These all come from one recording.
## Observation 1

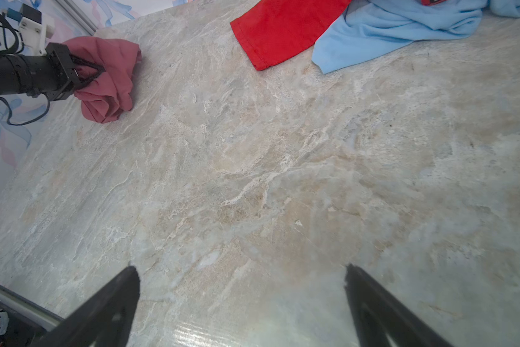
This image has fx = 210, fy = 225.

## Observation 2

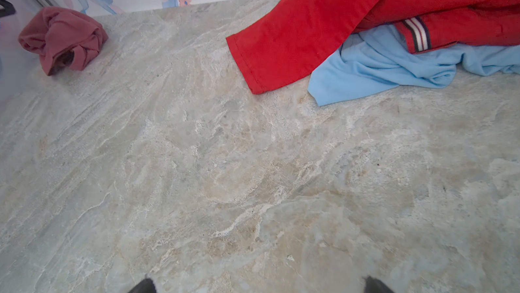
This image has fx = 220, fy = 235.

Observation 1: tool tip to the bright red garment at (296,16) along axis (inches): 15
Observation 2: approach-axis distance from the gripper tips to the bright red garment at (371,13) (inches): 13
